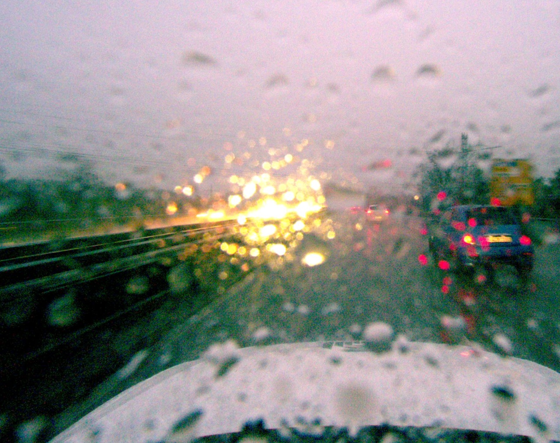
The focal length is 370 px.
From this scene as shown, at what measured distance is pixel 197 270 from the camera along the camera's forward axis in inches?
345

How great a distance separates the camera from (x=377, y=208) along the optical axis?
2640 centimetres

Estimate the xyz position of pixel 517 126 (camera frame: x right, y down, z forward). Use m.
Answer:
(16.32, -6.43, 22.69)

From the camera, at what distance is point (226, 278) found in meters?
8.25

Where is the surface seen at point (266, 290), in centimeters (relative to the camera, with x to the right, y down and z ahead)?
(-18, 120, 684)

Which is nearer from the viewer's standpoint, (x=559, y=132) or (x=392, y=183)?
(x=559, y=132)

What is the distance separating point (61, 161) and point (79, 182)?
198 centimetres

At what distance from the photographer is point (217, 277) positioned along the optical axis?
8.35 m

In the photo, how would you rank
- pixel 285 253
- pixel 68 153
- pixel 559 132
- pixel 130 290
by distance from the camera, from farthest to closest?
pixel 68 153 > pixel 559 132 > pixel 285 253 > pixel 130 290

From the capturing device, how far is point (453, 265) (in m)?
6.33

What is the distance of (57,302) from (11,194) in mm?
6144

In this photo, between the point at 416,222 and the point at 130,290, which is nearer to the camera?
the point at 130,290

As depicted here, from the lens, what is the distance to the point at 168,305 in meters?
6.30

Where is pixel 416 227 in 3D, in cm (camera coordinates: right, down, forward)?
(2009, 86, 5125)

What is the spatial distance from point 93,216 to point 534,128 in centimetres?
3104

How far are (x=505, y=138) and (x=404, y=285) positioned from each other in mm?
20630

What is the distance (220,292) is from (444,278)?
4.20 meters

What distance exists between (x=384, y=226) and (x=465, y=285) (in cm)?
2062

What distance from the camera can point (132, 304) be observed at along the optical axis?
19.4ft

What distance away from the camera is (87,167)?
3323 centimetres

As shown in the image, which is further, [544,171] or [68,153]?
[68,153]

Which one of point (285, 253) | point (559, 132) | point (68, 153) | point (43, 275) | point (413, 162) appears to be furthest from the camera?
point (413, 162)

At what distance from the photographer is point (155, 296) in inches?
256
